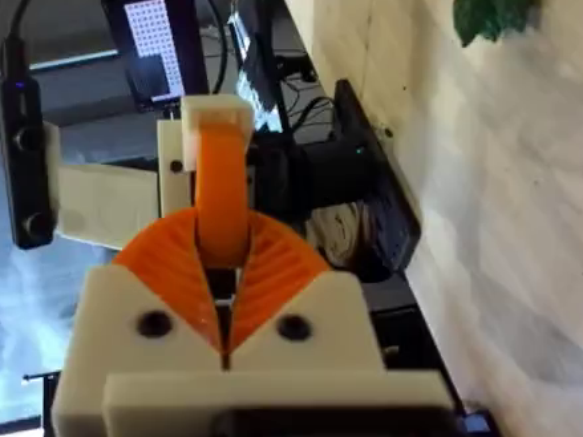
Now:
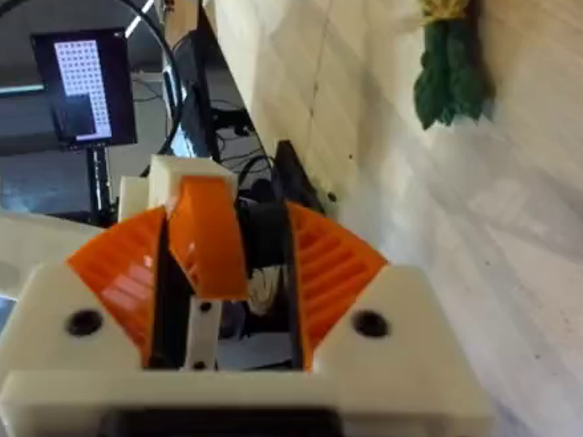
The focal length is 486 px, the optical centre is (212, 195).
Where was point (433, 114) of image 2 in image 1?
[474, 30]
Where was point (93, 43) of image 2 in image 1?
[161, 1]
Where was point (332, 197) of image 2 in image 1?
[389, 133]
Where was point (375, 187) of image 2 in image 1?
[428, 117]
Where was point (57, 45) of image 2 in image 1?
[127, 7]
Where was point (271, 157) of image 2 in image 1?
[330, 99]
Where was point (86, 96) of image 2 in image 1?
[158, 56]
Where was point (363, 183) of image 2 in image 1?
[417, 114]
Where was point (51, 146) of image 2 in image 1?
[130, 109]
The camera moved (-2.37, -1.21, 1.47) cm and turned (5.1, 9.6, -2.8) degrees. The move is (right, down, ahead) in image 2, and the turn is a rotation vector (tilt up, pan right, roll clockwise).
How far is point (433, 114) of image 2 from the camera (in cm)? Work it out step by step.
Same point in image 1: (474, 30)
Lens distortion: small
Without the rotation = (474, 30) rotated by (-5.1, -9.6, 2.8) degrees = (378, 97)
Disparity in x = 378 − 433 = -55 px
Pixels from centre = 378 − 212 = 166 px
Depth = (focal length × move right − pixels from centre × move ahead) ÷ disparity = (486 × (-2.37) − 166 × 1.47) ÷ (-55) = (-1151.82 − 244.02) ÷ (-55) = -1395.84 ÷ (-55) = 25.4 cm
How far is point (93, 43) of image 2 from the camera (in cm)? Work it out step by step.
Same point in image 1: (161, 1)
Lens distortion: small
Without the rotation = (161, 1) rotated by (-5.1, -9.6, 2.8) degrees = (88, 40)
Disparity in x = 88 − 93 = -5 px, too small to triangulate
Depth ≈ 186.3 cm
